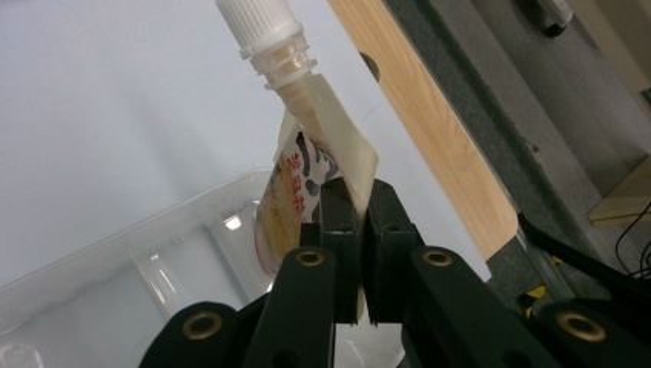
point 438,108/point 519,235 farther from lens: Point 519,235.
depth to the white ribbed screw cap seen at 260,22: 8.8 cm.
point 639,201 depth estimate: 122.4 cm.
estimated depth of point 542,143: 131.7 cm.
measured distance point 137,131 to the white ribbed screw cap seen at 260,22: 21.9 cm.
